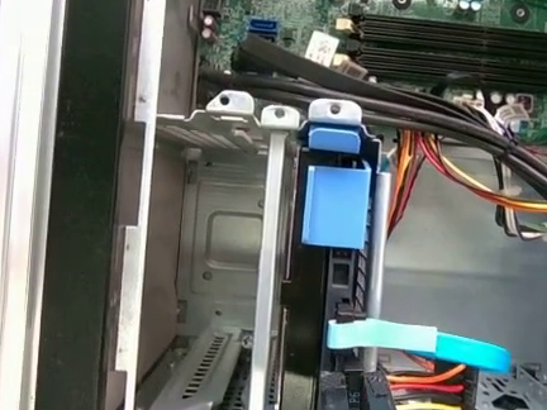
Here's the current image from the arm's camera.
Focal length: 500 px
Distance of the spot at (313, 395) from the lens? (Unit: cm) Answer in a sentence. It's 17.1 centimetres away.
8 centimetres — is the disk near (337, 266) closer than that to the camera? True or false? False
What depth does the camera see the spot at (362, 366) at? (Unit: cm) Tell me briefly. 17.4 centimetres, roughly.
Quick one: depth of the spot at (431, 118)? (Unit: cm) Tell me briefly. Somewhere near 23.4 centimetres.
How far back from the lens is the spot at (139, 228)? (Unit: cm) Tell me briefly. Somewhere near 15.8 centimetres.
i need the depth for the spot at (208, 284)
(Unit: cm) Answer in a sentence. It's about 32.4 centimetres away.
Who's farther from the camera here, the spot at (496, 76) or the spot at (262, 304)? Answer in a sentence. The spot at (496, 76) is further.
